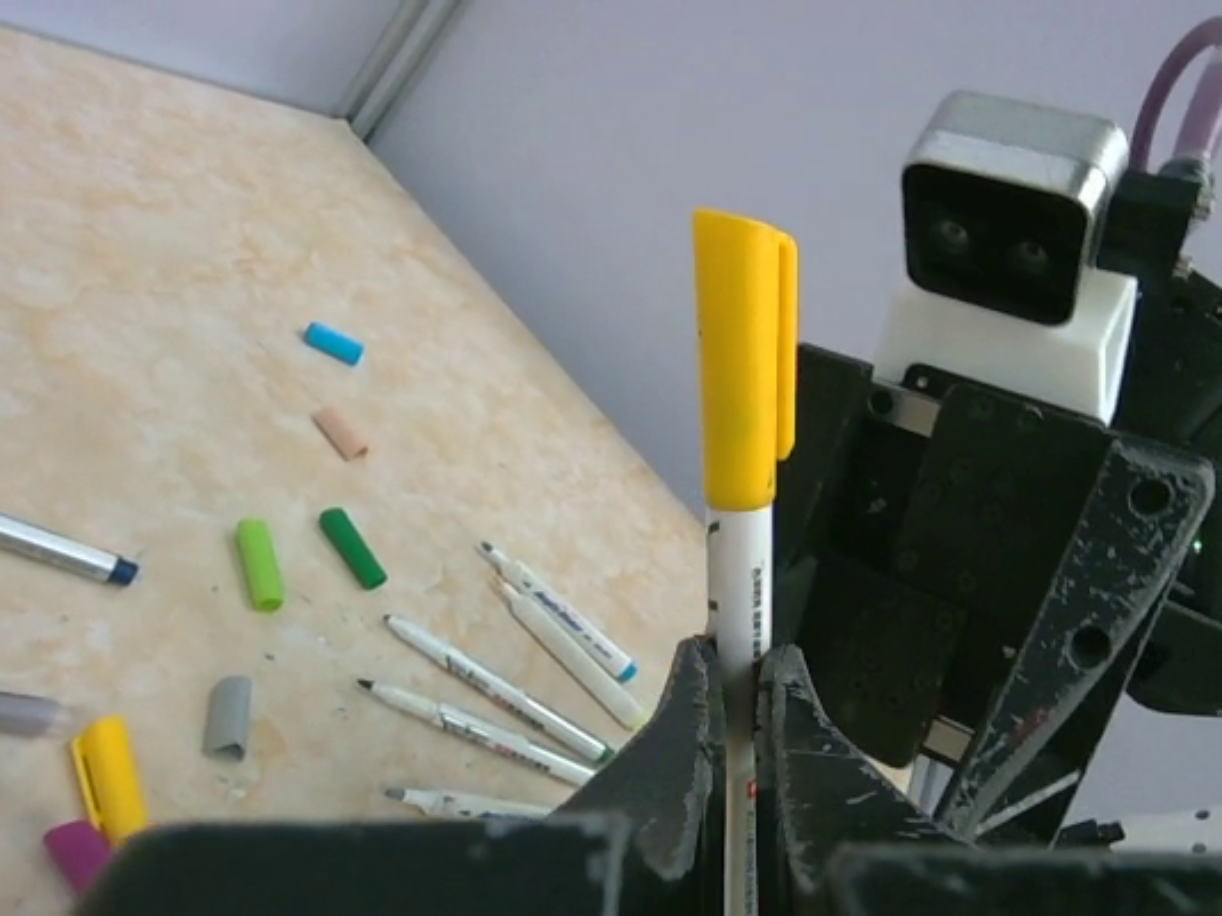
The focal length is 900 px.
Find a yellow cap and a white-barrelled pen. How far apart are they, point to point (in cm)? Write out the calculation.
Yellow cap: pixel (743, 256), depth ~ 11.8 cm
White-barrelled pen: pixel (448, 718), depth ~ 38.9 cm
Difference across the image ~ 17.1 cm
Depth difference = 38.9 - 11.8 = 27.1 cm
Total distance = sqrt(difference across the image**2 + depth difference**2) = sqrt(17.1**2 + 27.1**2) = 32.0 cm
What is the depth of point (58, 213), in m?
0.426
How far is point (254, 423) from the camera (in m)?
0.430
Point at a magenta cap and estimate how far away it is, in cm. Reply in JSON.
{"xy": [78, 846], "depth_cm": 25.4}
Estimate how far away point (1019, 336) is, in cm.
20.6
